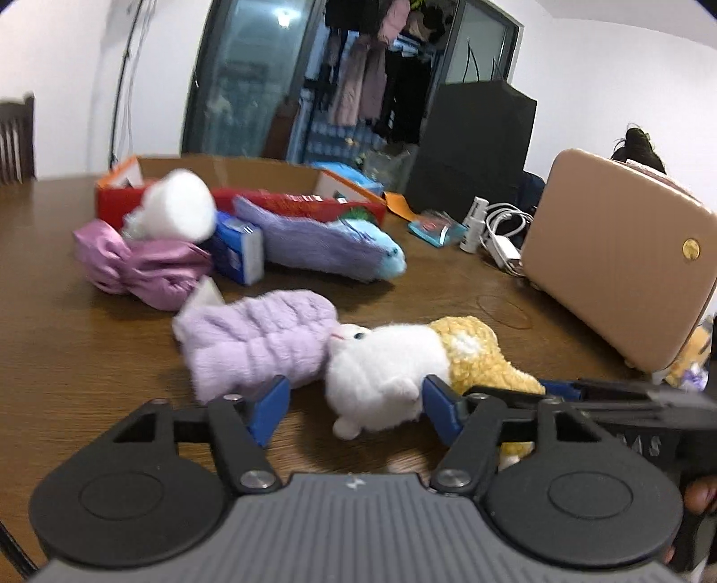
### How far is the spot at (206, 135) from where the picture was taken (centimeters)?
173.1 centimeters

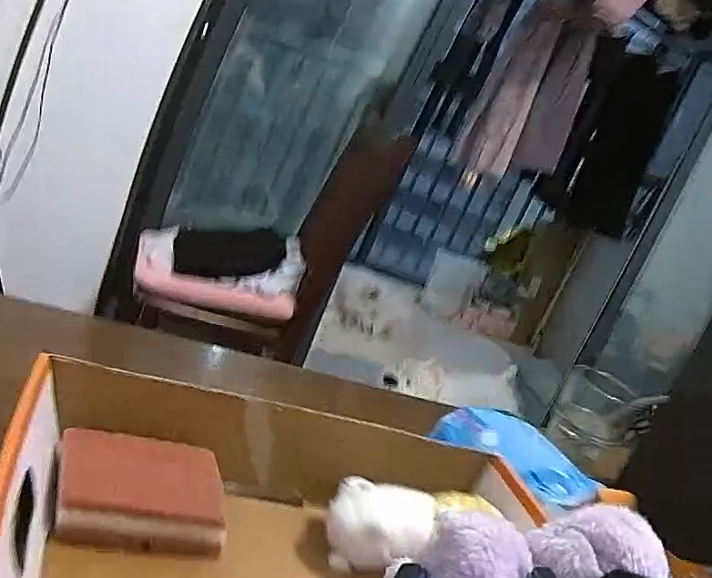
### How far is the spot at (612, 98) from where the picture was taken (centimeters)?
318.8 centimeters

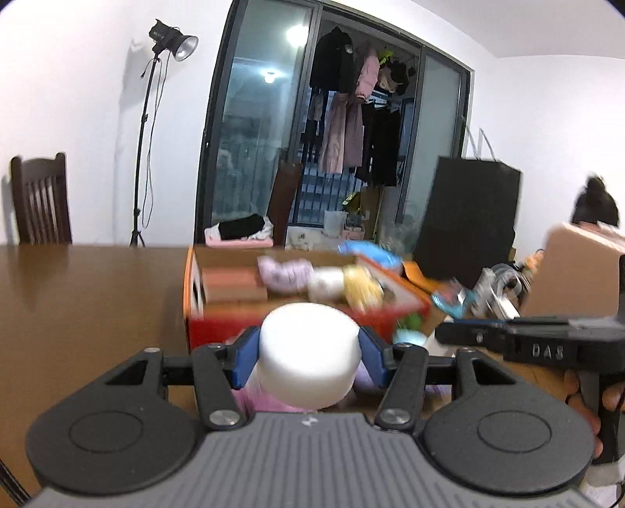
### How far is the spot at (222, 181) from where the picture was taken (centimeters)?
196.9 centimeters

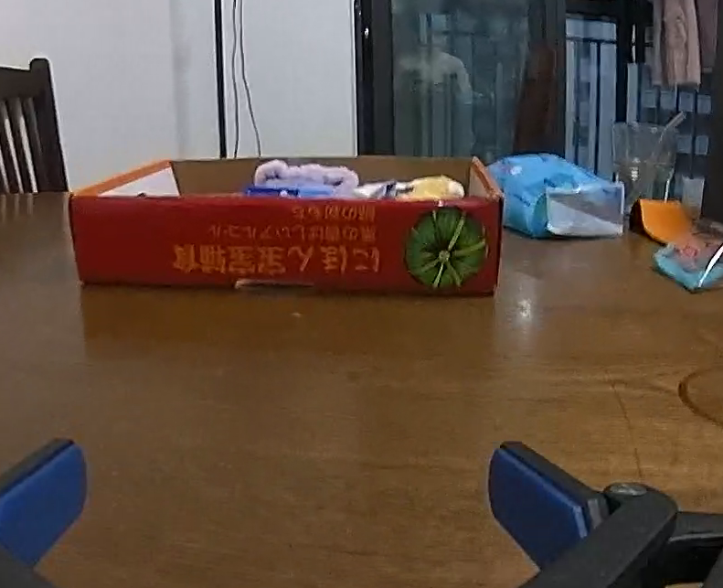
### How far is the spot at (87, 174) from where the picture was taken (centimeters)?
161.1 centimeters

